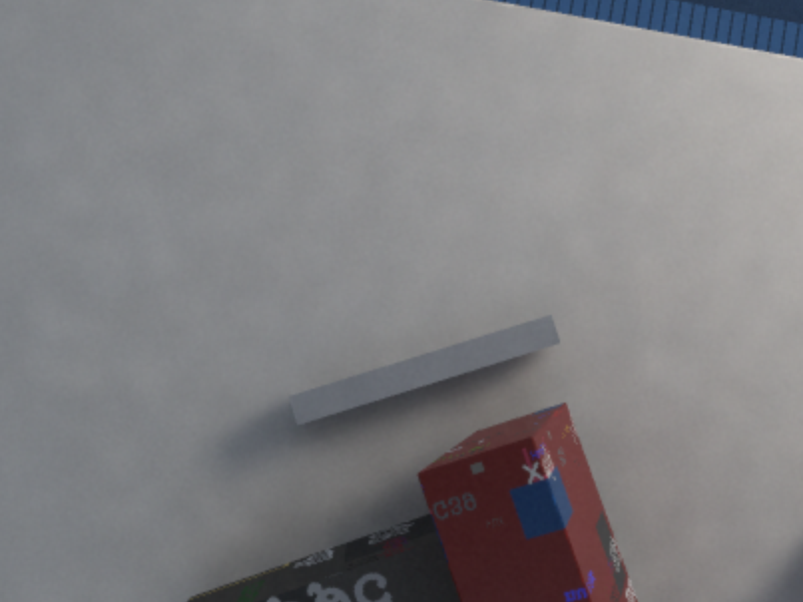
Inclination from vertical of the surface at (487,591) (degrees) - 73°
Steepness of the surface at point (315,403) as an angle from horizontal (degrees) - 0°
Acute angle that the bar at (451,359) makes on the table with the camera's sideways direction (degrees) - 17°
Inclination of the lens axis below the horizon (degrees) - 85°
